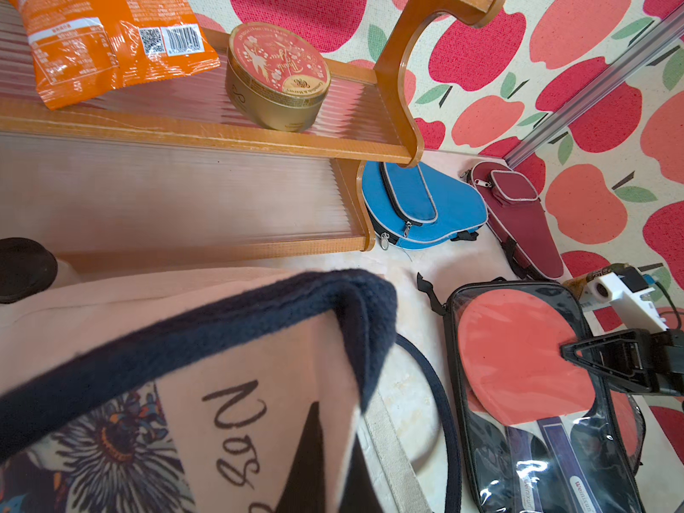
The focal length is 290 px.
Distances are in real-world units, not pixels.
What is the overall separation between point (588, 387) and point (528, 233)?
300 mm

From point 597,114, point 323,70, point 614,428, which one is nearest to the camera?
point 323,70

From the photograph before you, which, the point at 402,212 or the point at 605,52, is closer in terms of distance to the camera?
the point at 402,212

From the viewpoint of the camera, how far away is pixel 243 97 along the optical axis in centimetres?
24.9

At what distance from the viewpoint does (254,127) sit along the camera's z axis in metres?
0.264

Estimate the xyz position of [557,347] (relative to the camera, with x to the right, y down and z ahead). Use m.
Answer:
(0.300, 0.119, 0.427)

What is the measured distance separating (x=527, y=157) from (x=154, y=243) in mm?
913

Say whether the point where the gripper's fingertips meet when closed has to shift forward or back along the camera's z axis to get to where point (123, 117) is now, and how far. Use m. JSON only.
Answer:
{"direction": "forward", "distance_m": 0.106}

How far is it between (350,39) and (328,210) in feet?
0.796

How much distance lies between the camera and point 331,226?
1.465 ft

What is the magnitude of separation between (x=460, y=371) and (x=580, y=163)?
0.632m

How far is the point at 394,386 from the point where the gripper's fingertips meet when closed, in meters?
0.317

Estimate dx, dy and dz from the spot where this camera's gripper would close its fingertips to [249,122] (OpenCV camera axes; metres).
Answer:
(-0.081, -0.167, 0.167)

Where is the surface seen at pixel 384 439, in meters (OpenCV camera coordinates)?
(0.038, 0.159, 0.271)

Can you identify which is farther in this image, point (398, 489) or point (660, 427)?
point (660, 427)

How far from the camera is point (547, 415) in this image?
39.1 centimetres

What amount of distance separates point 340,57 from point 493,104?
390 millimetres

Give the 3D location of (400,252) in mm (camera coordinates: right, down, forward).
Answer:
(96, -6, 488)

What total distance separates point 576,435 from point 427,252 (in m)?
0.296

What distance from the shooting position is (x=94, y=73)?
19.1cm

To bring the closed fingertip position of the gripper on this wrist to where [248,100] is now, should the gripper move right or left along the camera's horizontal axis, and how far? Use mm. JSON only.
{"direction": "left", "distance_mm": 78}

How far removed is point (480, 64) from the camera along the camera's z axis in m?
0.549

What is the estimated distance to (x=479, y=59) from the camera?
1.768 feet

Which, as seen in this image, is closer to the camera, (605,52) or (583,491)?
(583,491)

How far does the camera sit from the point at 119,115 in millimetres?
202

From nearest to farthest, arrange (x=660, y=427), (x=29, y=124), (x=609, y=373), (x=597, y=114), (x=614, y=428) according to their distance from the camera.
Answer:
(x=29, y=124)
(x=609, y=373)
(x=614, y=428)
(x=660, y=427)
(x=597, y=114)

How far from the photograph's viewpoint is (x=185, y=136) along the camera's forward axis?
221 mm
